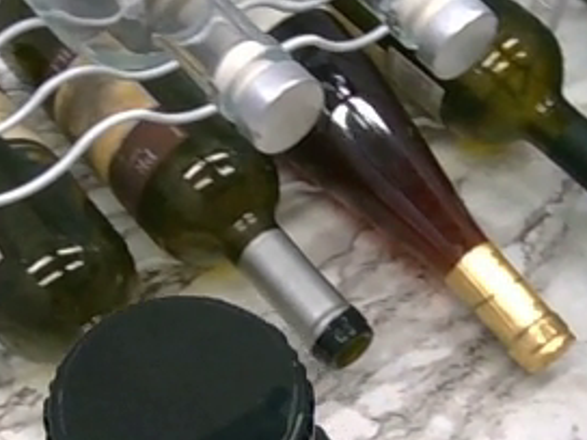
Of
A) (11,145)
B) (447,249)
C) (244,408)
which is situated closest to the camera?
(244,408)

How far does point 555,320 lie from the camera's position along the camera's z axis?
0.404 meters

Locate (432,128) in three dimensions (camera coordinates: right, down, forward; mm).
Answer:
(84, -54, 536)

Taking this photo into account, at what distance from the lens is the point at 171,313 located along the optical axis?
0.325 ft

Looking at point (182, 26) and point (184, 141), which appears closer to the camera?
point (182, 26)

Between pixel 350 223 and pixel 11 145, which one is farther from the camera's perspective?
pixel 350 223

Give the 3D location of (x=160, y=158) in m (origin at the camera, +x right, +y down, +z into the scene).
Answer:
(-0.063, -0.028, 0.405)

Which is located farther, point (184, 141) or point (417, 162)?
point (417, 162)

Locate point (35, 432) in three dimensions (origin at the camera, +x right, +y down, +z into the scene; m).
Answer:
(-0.122, 0.100, 0.385)

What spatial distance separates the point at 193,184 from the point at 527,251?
194mm

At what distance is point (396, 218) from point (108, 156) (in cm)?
14.7

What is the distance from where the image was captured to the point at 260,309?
0.440 metres

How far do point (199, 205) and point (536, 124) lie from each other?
0.192 metres

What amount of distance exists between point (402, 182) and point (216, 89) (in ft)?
0.465

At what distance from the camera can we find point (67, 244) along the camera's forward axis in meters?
0.365

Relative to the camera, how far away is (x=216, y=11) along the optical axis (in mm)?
345

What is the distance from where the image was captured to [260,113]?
0.313 metres

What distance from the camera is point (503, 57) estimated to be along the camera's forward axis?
478 mm

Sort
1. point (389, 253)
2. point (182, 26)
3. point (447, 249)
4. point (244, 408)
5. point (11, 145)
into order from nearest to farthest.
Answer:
point (244, 408)
point (182, 26)
point (11, 145)
point (447, 249)
point (389, 253)

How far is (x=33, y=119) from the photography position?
1.641 ft

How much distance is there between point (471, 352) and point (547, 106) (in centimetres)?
14.0

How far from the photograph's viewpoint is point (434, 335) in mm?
436

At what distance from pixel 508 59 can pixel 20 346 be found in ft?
0.972
